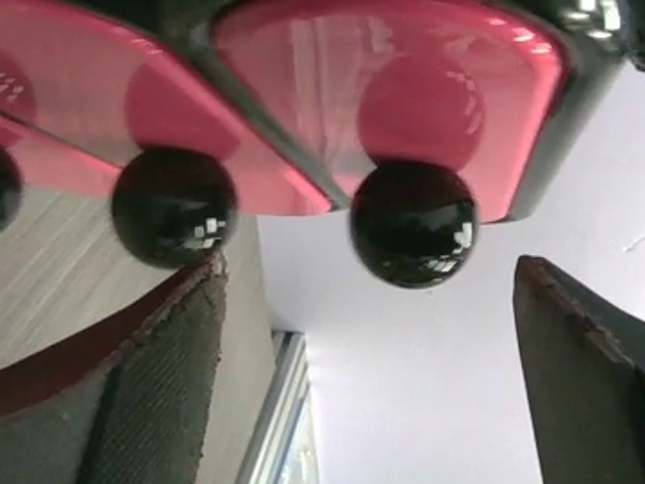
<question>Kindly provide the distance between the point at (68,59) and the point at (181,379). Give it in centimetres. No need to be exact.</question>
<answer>about 6 cm</answer>
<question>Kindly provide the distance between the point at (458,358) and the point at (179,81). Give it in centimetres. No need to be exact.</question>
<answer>about 62 cm</answer>
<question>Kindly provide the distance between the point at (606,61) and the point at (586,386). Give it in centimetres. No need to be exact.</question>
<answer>about 5 cm</answer>
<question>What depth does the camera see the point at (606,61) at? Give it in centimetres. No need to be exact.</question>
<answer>about 10 cm</answer>
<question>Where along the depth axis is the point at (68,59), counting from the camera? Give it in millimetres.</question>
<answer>about 118 mm</answer>
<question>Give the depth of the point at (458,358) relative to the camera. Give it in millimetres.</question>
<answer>about 707 mm</answer>
